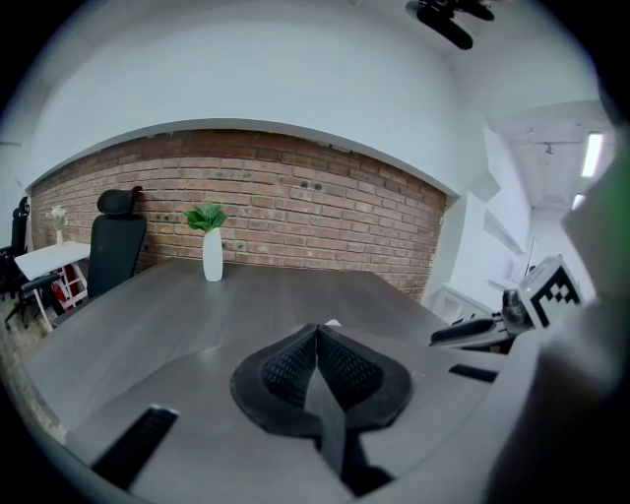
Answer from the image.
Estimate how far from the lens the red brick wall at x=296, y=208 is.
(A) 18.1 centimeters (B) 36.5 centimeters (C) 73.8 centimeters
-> C
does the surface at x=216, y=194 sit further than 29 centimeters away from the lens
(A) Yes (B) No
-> A
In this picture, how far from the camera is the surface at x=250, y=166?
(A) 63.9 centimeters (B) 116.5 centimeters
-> A
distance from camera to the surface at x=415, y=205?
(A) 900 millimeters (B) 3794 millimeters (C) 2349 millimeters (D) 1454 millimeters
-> A
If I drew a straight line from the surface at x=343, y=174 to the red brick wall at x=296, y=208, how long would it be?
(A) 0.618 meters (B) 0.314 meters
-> B
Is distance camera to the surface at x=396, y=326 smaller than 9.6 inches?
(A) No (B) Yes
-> A
